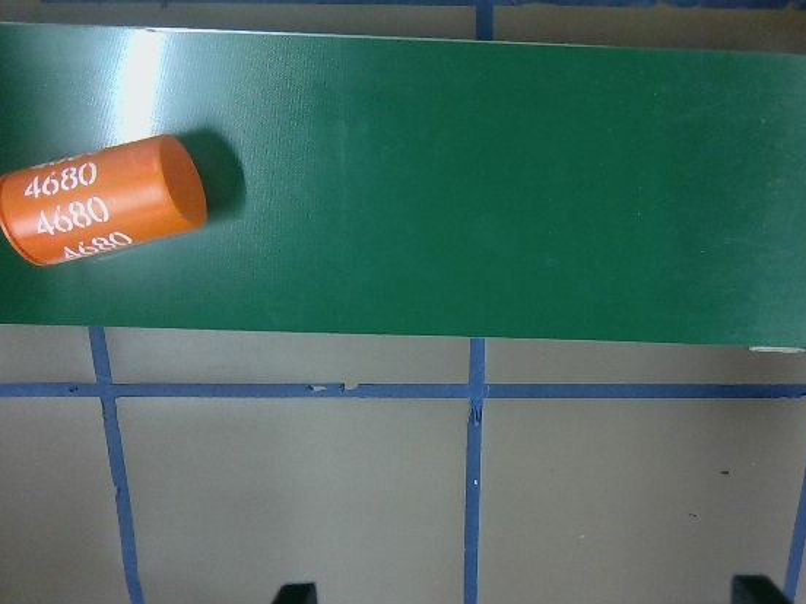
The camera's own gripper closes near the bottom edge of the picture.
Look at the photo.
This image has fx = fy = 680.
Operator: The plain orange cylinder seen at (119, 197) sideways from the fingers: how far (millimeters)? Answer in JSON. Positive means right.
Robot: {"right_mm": -173}
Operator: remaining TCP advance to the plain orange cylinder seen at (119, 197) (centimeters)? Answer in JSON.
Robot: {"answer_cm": 16.3}
